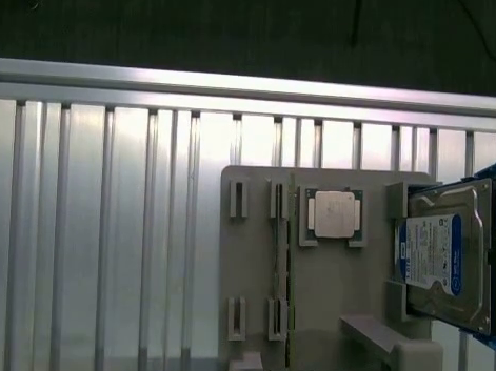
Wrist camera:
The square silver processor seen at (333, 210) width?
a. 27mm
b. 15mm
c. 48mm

c

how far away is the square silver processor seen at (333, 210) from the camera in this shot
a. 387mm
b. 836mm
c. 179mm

a

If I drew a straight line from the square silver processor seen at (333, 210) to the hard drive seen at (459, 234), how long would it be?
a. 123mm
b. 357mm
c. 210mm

a

